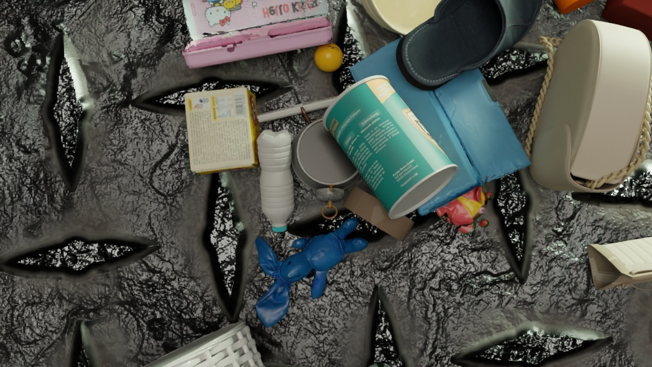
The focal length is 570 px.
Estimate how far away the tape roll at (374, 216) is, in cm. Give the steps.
Edge pixels: (347, 194), (408, 233)
Physical size across the line of sight ≈ 9.5 cm
Size in pixels = √((408 − 347)² + (233 − 194)²) = 72 px
Distance = focal length × physical size ÷ size in pixels = 570 × 9.5 ÷ 72 = 75.2 cm
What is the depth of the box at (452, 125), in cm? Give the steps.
Edge pixels: (398, 38), (471, 189)
Physical size across the line of sight ≈ 22.3 cm
Size in pixels = √((471 − 398)² + (189 − 38)²) = 168 px
Distance = focal length × physical size ÷ size in pixels = 570 × 22.3 ÷ 168 = 75.7 cm
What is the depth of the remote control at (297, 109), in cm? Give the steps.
Edge pixels: (257, 118), (334, 101)
Physical size across the line of sight ≈ 11.0 cm
Size in pixels = √((334 − 257)² + (118 − 101)²) = 79 px
Distance = focal length × physical size ÷ size in pixels = 570 × 11.0 ÷ 79 = 79.4 cm
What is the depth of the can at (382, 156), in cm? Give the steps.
Edge pixels: (343, 91), (429, 199)
Physical size across the line of sight ≈ 16.8 cm
Size in pixels = √((429 − 343)² + (199 − 91)²) = 138 px
Distance = focal length × physical size ÷ size in pixels = 570 × 16.8 ÷ 138 = 69.4 cm
